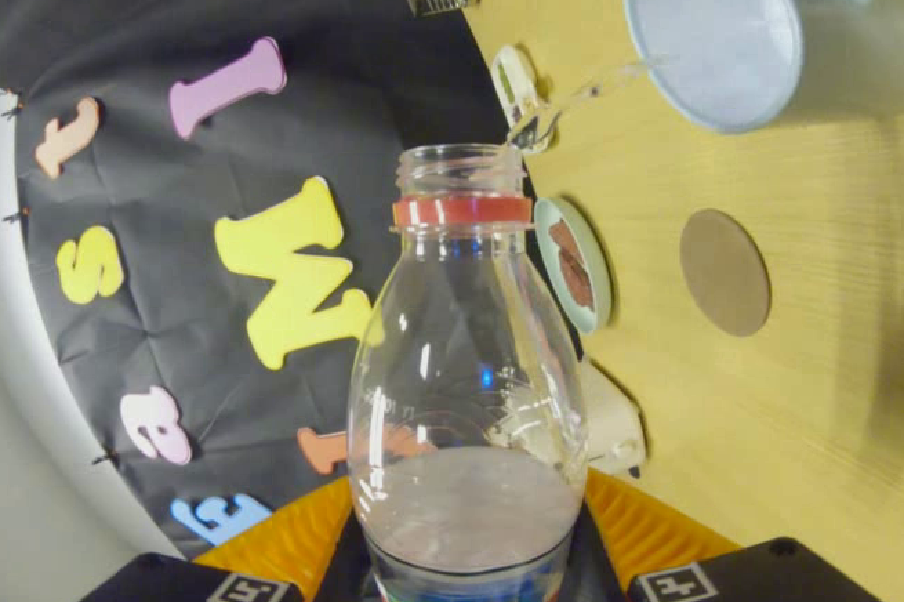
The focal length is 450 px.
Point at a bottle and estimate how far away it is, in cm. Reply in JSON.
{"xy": [464, 442], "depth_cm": 8.8}
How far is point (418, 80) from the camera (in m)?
0.748
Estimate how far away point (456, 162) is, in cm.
9.2
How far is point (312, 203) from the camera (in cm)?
79.6
